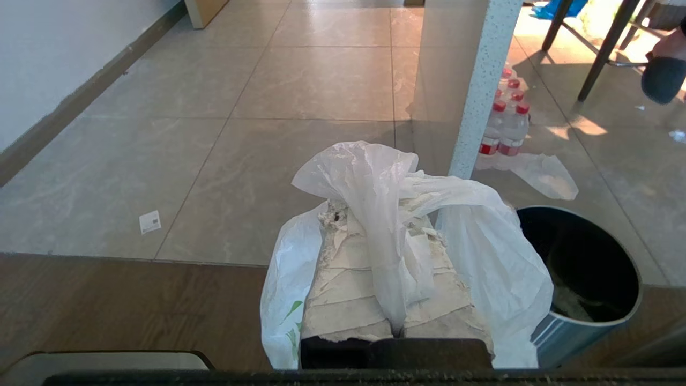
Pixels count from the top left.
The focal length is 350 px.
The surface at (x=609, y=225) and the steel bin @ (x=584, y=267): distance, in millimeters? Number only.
451
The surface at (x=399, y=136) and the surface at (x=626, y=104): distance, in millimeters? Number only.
925
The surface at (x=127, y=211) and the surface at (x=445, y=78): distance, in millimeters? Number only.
936
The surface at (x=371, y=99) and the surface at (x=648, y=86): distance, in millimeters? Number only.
964
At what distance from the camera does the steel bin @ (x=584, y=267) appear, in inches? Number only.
24.0
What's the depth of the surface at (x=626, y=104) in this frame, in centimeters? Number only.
133.0
